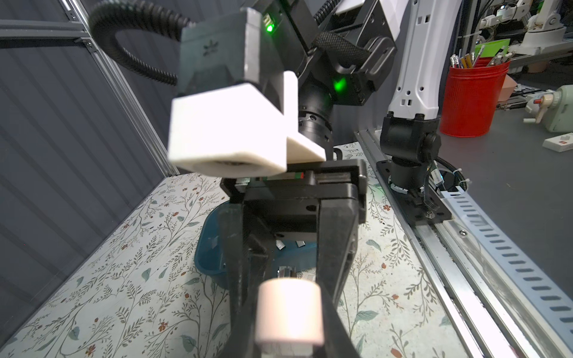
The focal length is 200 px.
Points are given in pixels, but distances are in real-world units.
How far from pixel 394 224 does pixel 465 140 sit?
0.343 metres

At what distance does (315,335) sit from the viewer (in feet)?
0.194

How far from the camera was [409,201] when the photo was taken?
0.384 metres

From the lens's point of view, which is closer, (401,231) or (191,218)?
(401,231)

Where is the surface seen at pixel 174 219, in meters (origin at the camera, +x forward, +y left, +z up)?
(0.533, 0.299, -0.101)

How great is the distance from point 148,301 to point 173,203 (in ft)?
0.949

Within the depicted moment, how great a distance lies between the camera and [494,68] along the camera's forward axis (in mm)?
430

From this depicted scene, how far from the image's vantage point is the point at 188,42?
66 millimetres

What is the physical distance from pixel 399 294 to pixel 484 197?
0.254 metres

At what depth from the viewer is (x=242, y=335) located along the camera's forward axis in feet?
0.211

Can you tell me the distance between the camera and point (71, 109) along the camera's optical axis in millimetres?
530

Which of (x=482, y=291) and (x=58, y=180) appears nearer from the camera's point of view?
(x=482, y=291)

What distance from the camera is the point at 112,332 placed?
325mm

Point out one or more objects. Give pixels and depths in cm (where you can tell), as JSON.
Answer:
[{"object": "staples", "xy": [280, 245]}, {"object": "small pink stapler", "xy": [289, 309], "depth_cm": 6.0}, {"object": "blue tray", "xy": [210, 248], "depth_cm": 37.0}]

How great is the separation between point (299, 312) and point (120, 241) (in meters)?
0.634

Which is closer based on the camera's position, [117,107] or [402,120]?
[402,120]

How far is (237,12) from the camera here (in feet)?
0.200

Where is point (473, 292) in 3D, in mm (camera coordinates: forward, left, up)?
(258, -240, -136)
